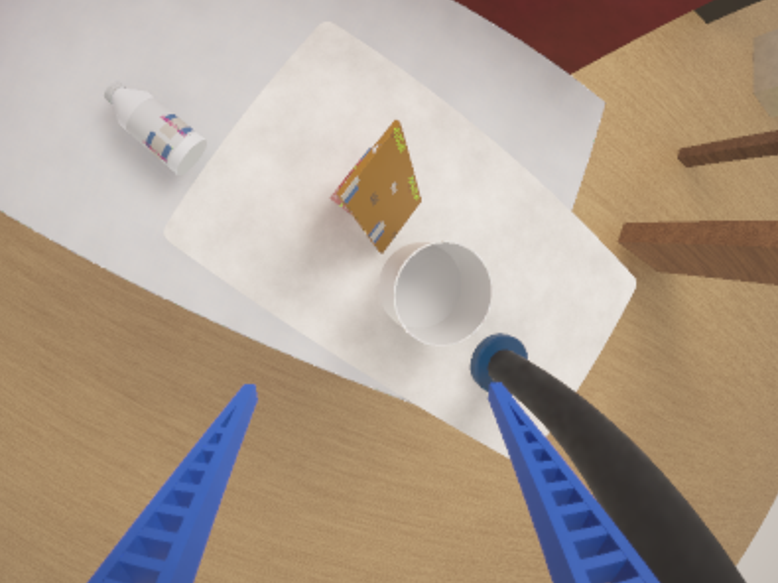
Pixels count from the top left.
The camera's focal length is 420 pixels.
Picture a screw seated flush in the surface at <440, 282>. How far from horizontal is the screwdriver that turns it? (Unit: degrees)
90
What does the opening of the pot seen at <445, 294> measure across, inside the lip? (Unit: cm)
11.9
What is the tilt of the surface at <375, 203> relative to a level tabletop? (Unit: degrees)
62
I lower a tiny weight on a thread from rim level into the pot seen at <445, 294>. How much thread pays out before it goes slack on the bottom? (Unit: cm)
9.2
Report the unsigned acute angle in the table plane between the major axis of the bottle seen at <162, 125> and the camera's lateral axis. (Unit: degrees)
40
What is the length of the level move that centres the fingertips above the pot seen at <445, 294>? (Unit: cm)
14.8
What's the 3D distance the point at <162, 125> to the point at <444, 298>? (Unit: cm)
43.5
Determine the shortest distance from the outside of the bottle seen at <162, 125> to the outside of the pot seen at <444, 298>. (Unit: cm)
28.1
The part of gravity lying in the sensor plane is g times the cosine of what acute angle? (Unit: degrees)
76
